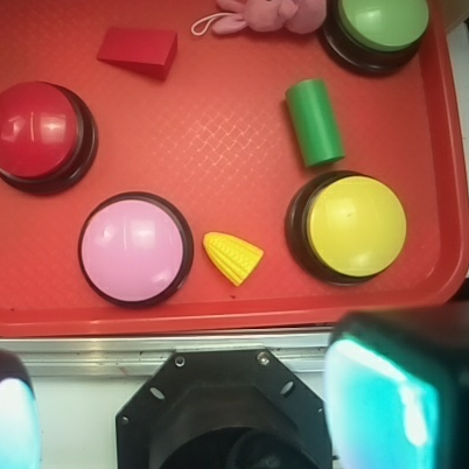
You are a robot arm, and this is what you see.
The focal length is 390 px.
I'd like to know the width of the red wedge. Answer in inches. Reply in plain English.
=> To grasp the red wedge, the gripper must open about 1.3 inches.
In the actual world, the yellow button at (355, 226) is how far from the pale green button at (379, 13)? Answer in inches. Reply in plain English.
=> distance from the yellow button at (355, 226) to the pale green button at (379, 13) is roughly 6.5 inches
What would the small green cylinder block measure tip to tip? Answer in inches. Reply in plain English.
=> The estimate for the length of the small green cylinder block is 2.4 inches.
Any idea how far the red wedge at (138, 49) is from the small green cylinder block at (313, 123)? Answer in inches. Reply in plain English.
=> Taking depth into account, the red wedge and the small green cylinder block are 5.7 inches apart.
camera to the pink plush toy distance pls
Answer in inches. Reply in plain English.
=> From the lens, the pink plush toy is about 11.1 inches away.
